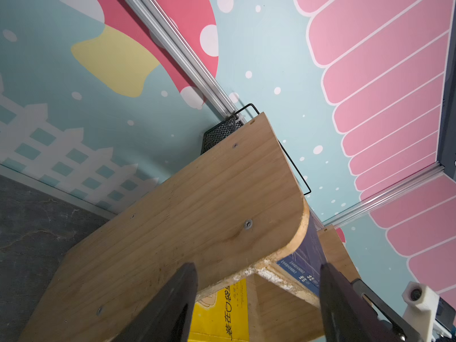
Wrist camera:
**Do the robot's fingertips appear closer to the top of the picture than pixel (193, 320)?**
Yes.

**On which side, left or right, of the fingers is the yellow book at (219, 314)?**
Left.

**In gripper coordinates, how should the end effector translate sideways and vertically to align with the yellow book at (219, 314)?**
0.056 m to the left, then 0.243 m down.

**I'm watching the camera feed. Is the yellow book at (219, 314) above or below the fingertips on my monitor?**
Below.

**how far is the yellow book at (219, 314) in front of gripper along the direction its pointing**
~0.110 m.

